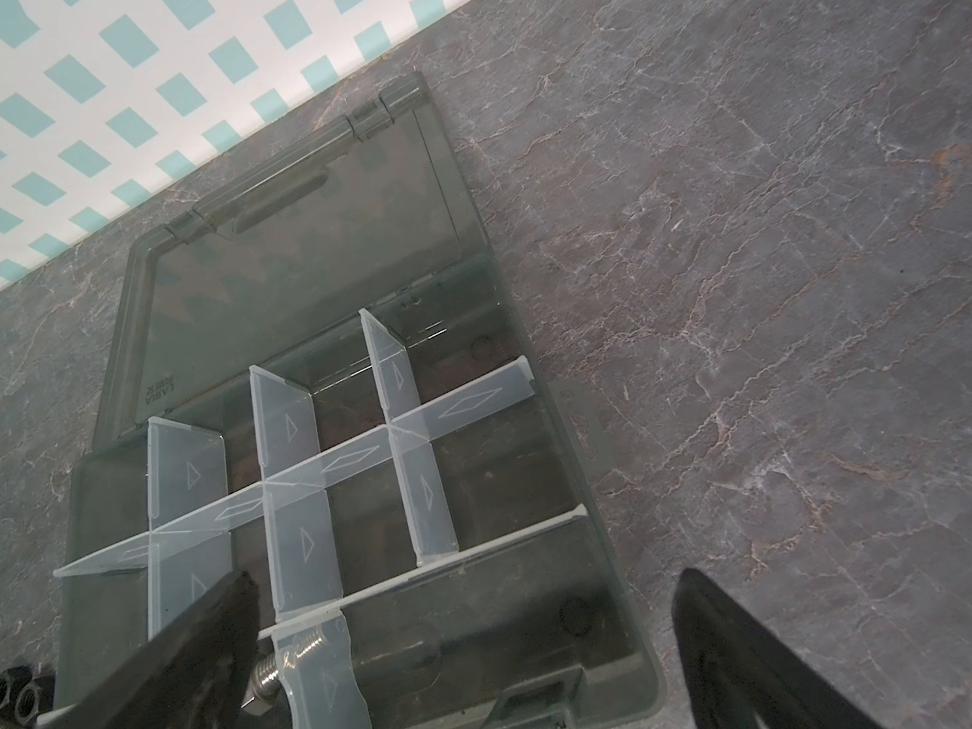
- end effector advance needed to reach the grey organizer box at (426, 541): 0.078 m
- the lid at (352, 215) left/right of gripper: left
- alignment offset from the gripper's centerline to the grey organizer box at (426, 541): 0.016 m left, 0.071 m down
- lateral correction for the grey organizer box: left
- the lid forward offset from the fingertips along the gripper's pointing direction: 0.290 m
